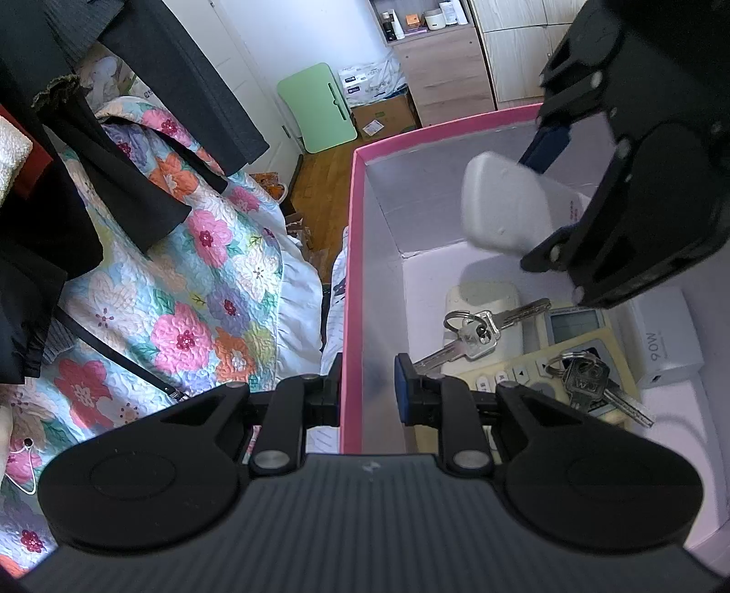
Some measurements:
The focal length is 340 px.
30 cm — is the point at x=526, y=338 closer than that to the camera? (yes/no)

Yes

what depth is the point at x=536, y=279 at

Around 22.6 cm

Could you check which is nearer to the camera, the point at x=238, y=166 or the point at x=222, y=11?

The point at x=238, y=166

farther from camera: the point at x=268, y=209 or the point at x=480, y=437?

The point at x=268, y=209

Can you tell how far the point at x=172, y=136 is from the camera?

Around 69.8 cm

Taking depth into account, what's the distance between the point at x=172, y=136 and the point at x=268, y=209?

Around 44.3 cm

How far from the point at x=526, y=338 is the point at x=536, y=279?

Around 5.2 cm

If you stretched a string from the point at x=238, y=166 straight to the point at x=480, y=437, how long would it be?

Around 85.8 cm

